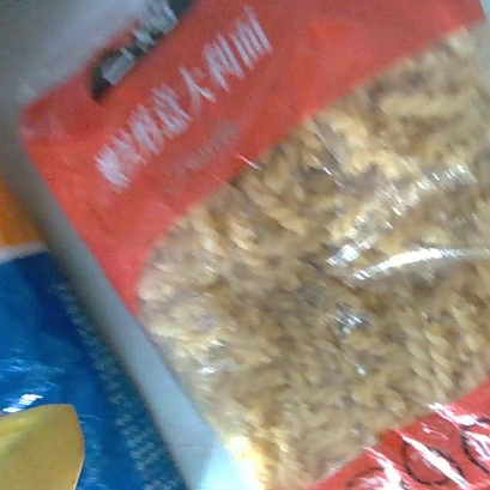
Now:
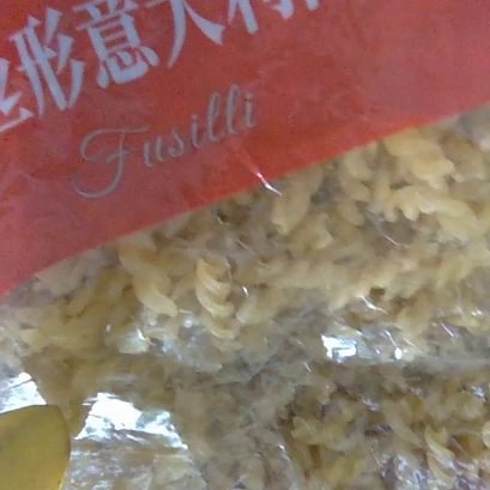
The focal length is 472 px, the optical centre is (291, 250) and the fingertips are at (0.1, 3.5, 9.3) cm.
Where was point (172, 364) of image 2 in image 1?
[234, 287]
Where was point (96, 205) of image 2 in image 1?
[175, 198]
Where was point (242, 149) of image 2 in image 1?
[235, 150]
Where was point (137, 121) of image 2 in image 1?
[186, 150]
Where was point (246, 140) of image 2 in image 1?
[236, 145]
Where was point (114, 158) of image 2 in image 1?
[180, 172]
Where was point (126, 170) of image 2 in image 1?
[185, 176]
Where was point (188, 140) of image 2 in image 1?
[210, 153]
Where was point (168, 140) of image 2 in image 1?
[201, 156]
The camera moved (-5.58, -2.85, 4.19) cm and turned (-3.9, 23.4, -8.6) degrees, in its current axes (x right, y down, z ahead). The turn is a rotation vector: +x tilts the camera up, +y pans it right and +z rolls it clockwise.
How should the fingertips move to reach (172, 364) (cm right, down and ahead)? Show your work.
Same point in image 1: (234, 287)
Lens distortion: small
Corrected for the turn = (234, 287) rotated by (3.9, -23.4, 8.6) degrees = (13, 231)
Shift in x = 13 - 172 = -159 px
Pixels from centre = 13 - 291 = -278 px
Depth = (focal length * move right - pixels from centre * move ahead) / shift = (472 * (-5.58) - (-278) * 4.19) / (-159) = (-2633.76 - (-1164.82)) / (-159) = -1468.94 / (-159) = 9.2 cm
Right of the camera = (x - centre x) * depth / focal length = (172 - 291) * 9.2 / 472 = -2.3 cm
Down from the camera = (y - centre y) * depth / focal length = (364 - 250) * 9.2 / 472 = 2.2 cm
From the fingertips = (right, down, depth) - fingertips = (-2.3, 2.2, 9.2) - (0.1, 3.5, 9.3) = (-2.4, -1.3, -0.1) cm
Between the fingers? maybe
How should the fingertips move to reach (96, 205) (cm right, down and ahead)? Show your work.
Same point in image 1: (175, 198)
Lens distortion: small
Corrected for the turn = (175, 198) rotated by (3.9, -23.4, 8.6) degrees = (-55, 112)
Shift in x = -55 - 96 = -151 px
Pixels from centre = -55 - 291 = -346 px
Depth = (focal length * move right - pixels from centre * move ahead) / shift = (472 * (-5.58) - (-346) * 4.19) / (-151) = (-2633.76 - (-1449.74)) / (-151) = -1184.02 / (-151) = 7.8 cm
Right of the camera = (x - centre x) * depth / focal length = (96 - 291) * 7.8 / 472 = -3.2 cm
Down from the camera = (y - centre y) * depth / focal length = (205 - 250) * 7.8 / 472 = -0.7 cm
From the fingertips = (right, down, depth) - fingertips = (-3.2, -0.7, 7.8) - (0.1, 3.5, 9.3) = (-3.3, -4.2, -1.5) cm
Between the fingers? no
